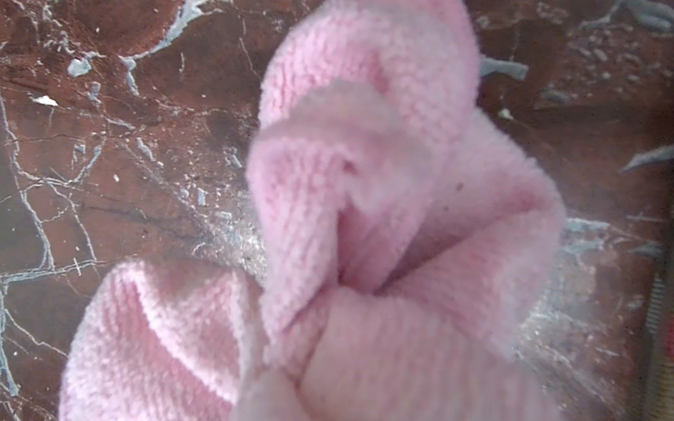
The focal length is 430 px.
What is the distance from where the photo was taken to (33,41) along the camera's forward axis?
0.559ft

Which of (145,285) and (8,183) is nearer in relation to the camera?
(145,285)

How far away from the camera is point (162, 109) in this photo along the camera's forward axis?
0.165 metres

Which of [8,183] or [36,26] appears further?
[8,183]

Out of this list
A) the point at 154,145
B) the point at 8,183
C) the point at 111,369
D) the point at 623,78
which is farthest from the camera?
the point at 8,183

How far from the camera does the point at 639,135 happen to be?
0.414 feet

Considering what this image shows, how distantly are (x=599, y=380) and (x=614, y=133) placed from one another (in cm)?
7.8

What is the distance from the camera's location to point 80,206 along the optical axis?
0.197m

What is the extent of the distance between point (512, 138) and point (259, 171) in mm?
91

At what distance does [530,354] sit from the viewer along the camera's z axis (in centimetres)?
16.1

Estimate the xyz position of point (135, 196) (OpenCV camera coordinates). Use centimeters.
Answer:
(-9.1, -0.6, 18.5)

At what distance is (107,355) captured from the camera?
101 millimetres

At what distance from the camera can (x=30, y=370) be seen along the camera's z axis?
0.842 ft

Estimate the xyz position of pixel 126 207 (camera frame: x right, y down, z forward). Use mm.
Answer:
(-97, -2, 189)

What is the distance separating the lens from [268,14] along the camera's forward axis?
14.0 centimetres

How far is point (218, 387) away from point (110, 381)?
26 mm

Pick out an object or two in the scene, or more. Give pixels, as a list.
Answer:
- bunched pink cloth (391, 231)

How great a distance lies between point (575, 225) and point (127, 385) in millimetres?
132
